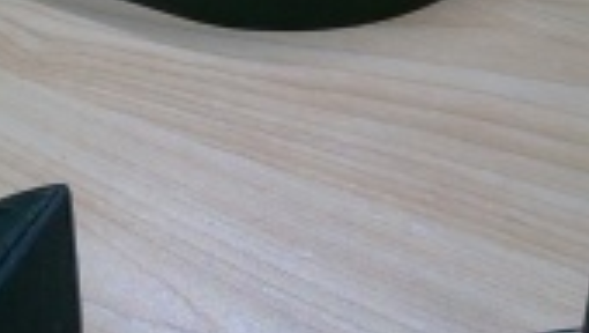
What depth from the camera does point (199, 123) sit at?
205mm

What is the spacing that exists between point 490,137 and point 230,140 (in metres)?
0.068

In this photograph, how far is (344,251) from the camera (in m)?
0.172

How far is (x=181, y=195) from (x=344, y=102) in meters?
0.055

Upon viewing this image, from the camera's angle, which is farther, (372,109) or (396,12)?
(396,12)

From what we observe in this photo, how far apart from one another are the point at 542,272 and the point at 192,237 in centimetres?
7.9

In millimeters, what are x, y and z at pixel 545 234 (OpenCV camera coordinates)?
(58, 16, 174)

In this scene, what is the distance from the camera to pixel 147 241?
0.575ft

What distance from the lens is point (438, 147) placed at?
0.196 metres

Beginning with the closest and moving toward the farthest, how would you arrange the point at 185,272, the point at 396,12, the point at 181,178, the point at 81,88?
the point at 185,272 → the point at 181,178 → the point at 81,88 → the point at 396,12

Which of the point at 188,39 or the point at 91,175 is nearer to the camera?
the point at 91,175

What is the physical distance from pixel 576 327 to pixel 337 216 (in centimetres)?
5.8

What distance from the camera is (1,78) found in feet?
0.731

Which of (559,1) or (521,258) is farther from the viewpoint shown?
(559,1)

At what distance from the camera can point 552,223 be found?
0.177 metres

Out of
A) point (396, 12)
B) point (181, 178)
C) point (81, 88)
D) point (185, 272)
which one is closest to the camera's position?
point (185, 272)

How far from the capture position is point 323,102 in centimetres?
21.1

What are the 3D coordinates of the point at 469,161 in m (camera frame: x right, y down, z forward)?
(0.044, -0.001, 0.193)

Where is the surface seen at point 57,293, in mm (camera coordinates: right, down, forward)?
(-28, 15, 89)

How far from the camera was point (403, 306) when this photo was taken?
0.526 ft

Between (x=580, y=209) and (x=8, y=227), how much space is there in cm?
13.9

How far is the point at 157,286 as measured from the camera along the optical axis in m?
0.165
